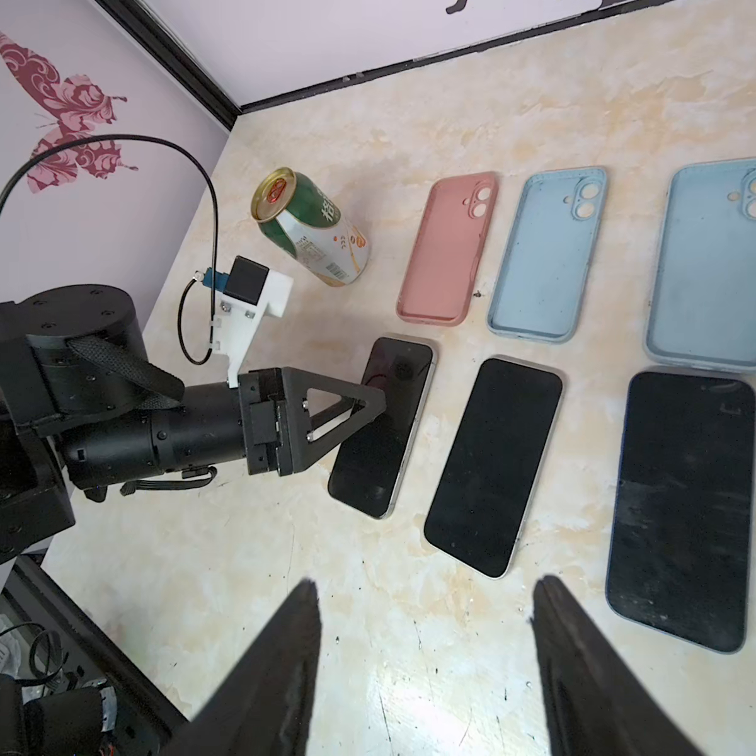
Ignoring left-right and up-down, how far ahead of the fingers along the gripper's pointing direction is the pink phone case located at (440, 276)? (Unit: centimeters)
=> roughly 34.5 cm
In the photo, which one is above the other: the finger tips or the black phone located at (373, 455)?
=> the black phone located at (373, 455)
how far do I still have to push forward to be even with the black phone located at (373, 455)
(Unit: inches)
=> roughly 9.5 in
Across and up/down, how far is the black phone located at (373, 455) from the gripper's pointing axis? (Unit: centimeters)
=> left: 5.1 cm and down: 14.9 cm
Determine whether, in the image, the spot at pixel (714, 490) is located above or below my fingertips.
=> above
